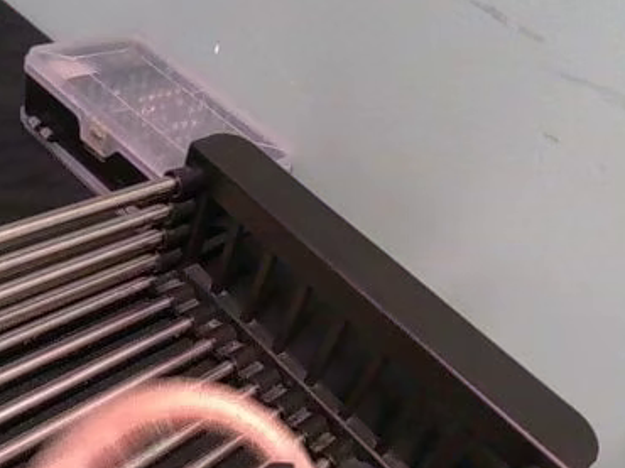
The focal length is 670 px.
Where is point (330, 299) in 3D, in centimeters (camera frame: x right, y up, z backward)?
(0.7, -2.8, -28.0)

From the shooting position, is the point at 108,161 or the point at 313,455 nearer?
the point at 313,455

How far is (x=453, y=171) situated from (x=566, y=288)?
0.082 meters

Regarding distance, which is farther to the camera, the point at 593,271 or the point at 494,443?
the point at 593,271

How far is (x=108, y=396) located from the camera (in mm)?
278

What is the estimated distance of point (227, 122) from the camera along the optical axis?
16.73 inches

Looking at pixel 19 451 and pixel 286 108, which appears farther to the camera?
pixel 286 108

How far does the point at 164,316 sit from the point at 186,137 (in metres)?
0.116

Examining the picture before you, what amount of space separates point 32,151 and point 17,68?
0.111 m

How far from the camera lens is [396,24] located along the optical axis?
0.349 m

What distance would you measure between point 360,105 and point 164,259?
0.138 metres

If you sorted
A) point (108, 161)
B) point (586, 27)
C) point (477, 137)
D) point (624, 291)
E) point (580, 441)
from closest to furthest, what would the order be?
point (580, 441) < point (586, 27) < point (624, 291) < point (477, 137) < point (108, 161)

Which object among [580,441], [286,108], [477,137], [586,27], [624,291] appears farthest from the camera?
[286,108]

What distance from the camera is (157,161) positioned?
36.7 centimetres

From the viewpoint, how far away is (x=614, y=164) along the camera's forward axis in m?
0.299

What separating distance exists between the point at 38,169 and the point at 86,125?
1.83 inches

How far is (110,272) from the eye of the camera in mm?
315

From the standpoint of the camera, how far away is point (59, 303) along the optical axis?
0.972ft

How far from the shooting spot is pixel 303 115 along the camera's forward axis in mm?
406

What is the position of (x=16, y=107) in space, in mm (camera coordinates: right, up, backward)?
(-200, 85, -450)

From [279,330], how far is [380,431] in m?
0.066

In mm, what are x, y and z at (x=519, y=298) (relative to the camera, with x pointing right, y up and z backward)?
(108, -34, -347)

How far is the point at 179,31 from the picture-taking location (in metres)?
0.452
